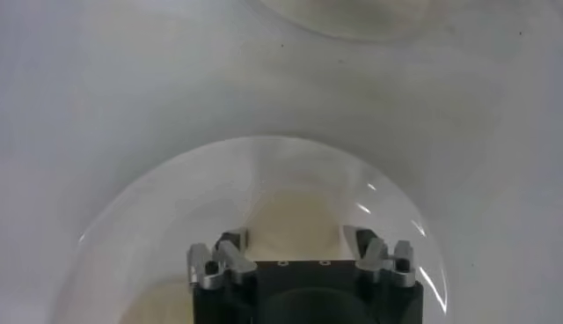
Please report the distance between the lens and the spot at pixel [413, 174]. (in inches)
~10.4 in
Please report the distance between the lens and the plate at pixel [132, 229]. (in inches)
~8.5 in
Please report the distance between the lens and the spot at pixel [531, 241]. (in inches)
~11.3 in
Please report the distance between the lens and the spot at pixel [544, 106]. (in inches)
~11.1 in
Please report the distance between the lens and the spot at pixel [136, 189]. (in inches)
~8.3 in
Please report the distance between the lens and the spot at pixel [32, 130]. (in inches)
~8.4 in
